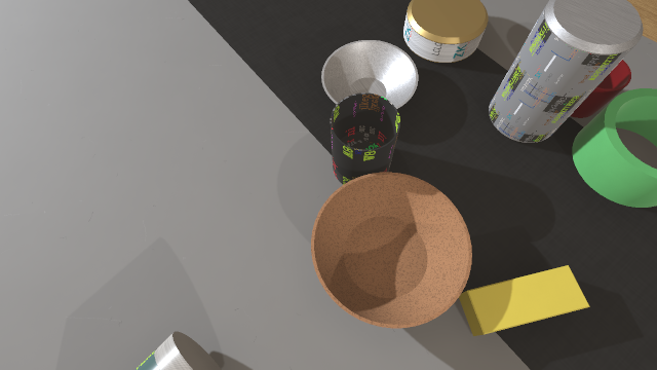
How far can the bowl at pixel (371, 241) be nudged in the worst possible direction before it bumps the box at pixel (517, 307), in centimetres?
1.3 centimetres

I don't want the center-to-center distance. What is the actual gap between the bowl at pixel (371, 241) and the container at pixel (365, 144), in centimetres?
0.4 centimetres

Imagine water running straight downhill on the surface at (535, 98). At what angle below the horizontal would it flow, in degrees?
90 deg

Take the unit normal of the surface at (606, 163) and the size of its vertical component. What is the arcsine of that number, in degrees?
0 deg

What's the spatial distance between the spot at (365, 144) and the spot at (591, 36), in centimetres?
19.0 centimetres

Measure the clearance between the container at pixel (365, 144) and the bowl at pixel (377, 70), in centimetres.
1.0 centimetres

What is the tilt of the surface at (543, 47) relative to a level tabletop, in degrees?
90 deg

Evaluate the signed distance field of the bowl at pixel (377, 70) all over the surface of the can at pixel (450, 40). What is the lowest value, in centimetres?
2.7 centimetres

